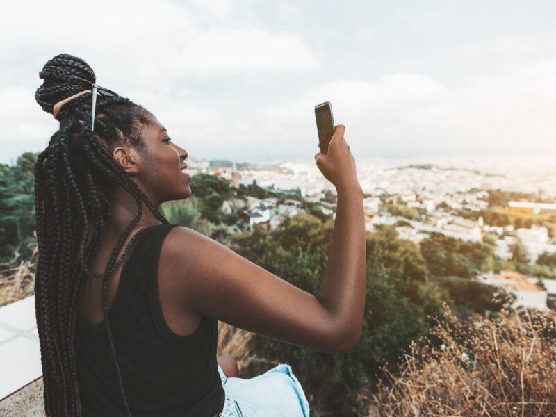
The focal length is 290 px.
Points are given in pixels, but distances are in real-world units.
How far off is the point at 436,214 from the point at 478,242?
5.80ft

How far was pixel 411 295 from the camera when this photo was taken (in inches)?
145

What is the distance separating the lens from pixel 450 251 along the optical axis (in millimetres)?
6462

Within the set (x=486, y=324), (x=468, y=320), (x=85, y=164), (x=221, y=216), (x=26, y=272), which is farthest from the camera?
(x=221, y=216)

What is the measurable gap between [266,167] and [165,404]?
941cm

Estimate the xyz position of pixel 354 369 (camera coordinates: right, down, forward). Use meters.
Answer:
(0.78, 1.65, 3.00)

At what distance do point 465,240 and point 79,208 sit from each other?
318 inches

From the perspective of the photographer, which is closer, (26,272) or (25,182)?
(26,272)

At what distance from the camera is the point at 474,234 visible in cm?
728

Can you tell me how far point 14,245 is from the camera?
6.75 meters

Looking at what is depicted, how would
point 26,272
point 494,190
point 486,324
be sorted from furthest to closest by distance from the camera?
1. point 494,190
2. point 26,272
3. point 486,324

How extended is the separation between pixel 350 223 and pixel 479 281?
568 centimetres

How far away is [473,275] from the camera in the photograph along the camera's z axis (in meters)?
5.58

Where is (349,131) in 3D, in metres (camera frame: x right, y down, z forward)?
(0.24, -0.26, 1.00)

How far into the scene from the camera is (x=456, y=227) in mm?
7675

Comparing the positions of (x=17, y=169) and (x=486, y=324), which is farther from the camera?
(x=17, y=169)

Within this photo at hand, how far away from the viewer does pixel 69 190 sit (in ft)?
2.79

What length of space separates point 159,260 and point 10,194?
8929 mm

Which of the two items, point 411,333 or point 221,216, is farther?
point 221,216

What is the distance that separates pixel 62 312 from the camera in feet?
2.65

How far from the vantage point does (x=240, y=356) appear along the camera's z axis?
3.04 meters

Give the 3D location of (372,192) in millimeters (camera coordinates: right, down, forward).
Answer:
(3104, -536, 9632)

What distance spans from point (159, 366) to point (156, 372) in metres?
0.02
